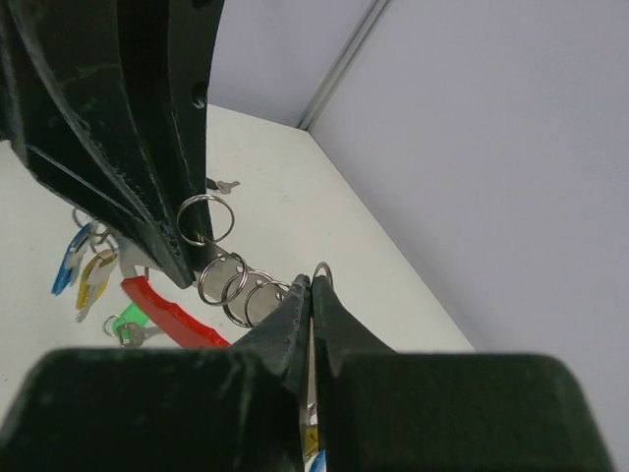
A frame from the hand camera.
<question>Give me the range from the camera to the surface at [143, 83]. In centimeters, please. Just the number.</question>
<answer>12.3</answer>
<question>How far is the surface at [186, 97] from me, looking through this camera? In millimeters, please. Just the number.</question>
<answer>128</answer>
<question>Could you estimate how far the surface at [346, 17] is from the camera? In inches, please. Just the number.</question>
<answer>32.3</answer>
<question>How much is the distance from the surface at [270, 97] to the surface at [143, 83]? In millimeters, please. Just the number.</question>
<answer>812</answer>
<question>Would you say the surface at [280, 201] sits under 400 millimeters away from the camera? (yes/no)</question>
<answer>No</answer>
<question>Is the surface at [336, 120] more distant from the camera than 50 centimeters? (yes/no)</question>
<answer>Yes</answer>
